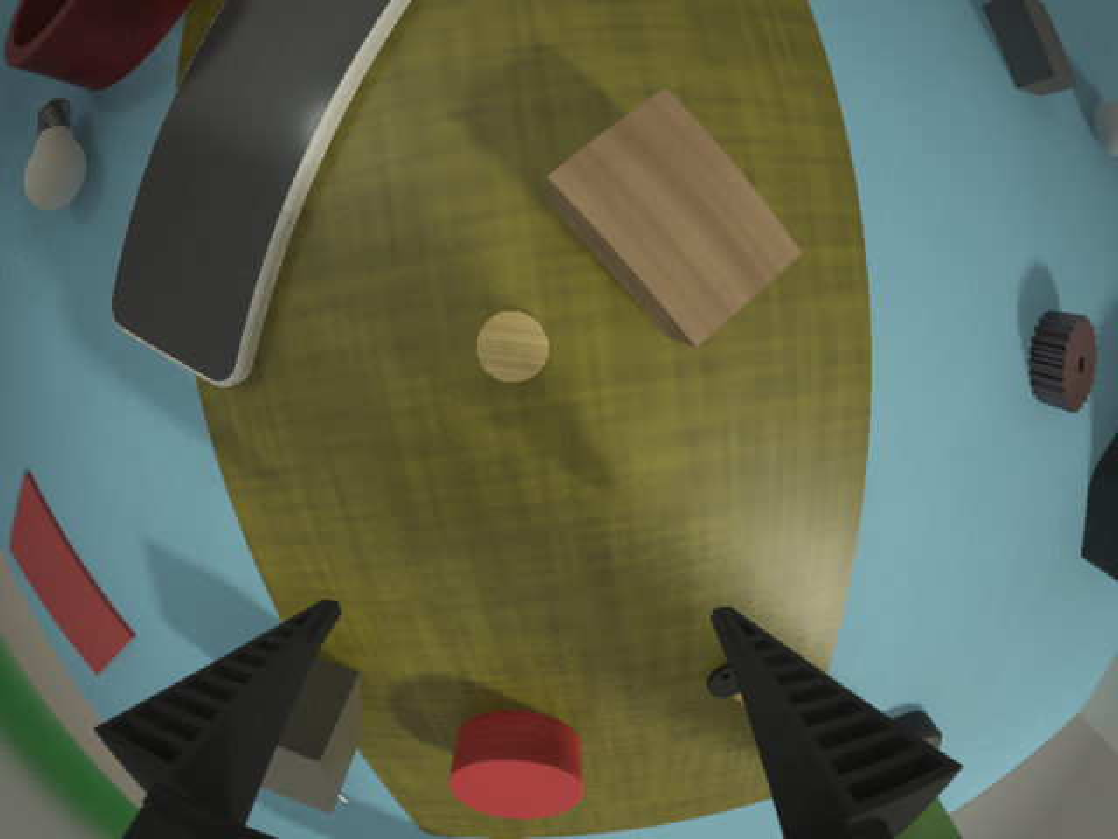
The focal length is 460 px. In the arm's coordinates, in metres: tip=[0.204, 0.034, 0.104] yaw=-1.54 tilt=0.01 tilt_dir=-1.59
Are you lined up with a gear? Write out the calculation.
Gear: pixel (1061, 360)
Spot straight below the gripper: (525, 561)
Error right in the picture ≈ 0.209 m
Error up in the picture ≈ 0.072 m
Picture right, in the arm's axes = (cos(yaw), sin(yaw)) = (cos(-1.54), sin(-1.54)) = (0.031, -1.000)
Picture up, in the arm's axes = (-sin(yaw), cos(yaw)) = (1.000, 0.031)
Move = error right * picture right + error up * picture up = 0.209 * (0.031, -1.000) + 0.072 * (1.000, 0.031) = (0.078, -0.207) m
Target = tip + move = (0.204, 0.034) + (0.078, -0.207) = (0.282, -0.173) m
Length of the move = sqrt(0.078^2 + (-0.207)^2) = 0.221 m
Lined up (within 0.02 m)? 0.221 >= 0.02, so no
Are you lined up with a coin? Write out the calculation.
Coin: pixel (512, 346)
Spot straight below the gripper: (525, 561)
Error right in the picture ≈ -0.002 m
Error up in the picture ≈ 0.064 m
Picture right, in the arm's axes = (cos(yaw), sin(yaw)) = (cos(-1.54), sin(-1.54)) = (0.031, -1.000)
Picture up, in the arm's axes = (-sin(yaw), cos(yaw)) = (1.000, 0.031)
Move = error right * picture right + error up * picture up = -0.002 * (0.031, -1.000) + 0.064 * (1.000, 0.031) = (0.064, 0.004) m
Target = tip + move = (0.204, 0.034) + (0.064, 0.004) = (0.268, 0.038) m
Length of the move = sqrt(0.064^2 + 0.004^2) = 0.064 m
Lined up (within 0.02 m)? 0.064 >= 0.02, so no
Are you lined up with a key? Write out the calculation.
Key: pixel (724, 684)
Spot straight below the gripper: (525, 561)
Error right in the picture ≈ 0.073 m
Error up in the picture ≈ -0.060 m
Picture right, in the arm's axes = (cos(yaw), sin(yaw)) = (cos(-1.54), sin(-1.54)) = (0.031, -1.000)
Picture up, in the arm's axes = (-sin(yaw), cos(yaw)) = (1.000, 0.031)
Move = error right * picture right + error up * picture up = 0.073 * (0.031, -1.000) + (-0.060) * (1.000, 0.031) = (-0.058, -0.075) m
Target = tip + move = (0.204, 0.034) + (-0.058, -0.075) = (0.146, -0.041) m
Length of the move = sqrt((-0.058)^2 + (-0.075)^2) = 0.095 m
Lined up (within 0.02 m)? 0.095 >= 0.02, so no
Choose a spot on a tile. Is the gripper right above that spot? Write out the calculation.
Tile: pixel (75, 581)
Spot straight below the gripper: (525, 561)
Error right in the picture ≈ -0.256 m
Error up in the picture ≈ -0.045 m
Picture right, in the arm's axes = (cos(yaw), sin(yaw)) = (cos(-1.54), sin(-1.54)) = (0.031, -1.000)
Picture up, in the arm's axes = (-sin(yaw), cos(yaw)) = (1.000, 0.031)
Move = error right * picture right + error up * picture up = -0.256 * (0.031, -1.000) + (-0.045) * (1.000, 0.031) = (-0.053, 0.255) m
Target = tip + move = (0.204, 0.034) + (-0.053, 0.255) = (0.151, 0.289) m
Length of the move = sqrt((-0.053)^2 + 0.255^2) = 0.260 m
Lined up (within 0.02 m)? 0.260 >= 0.02, so no
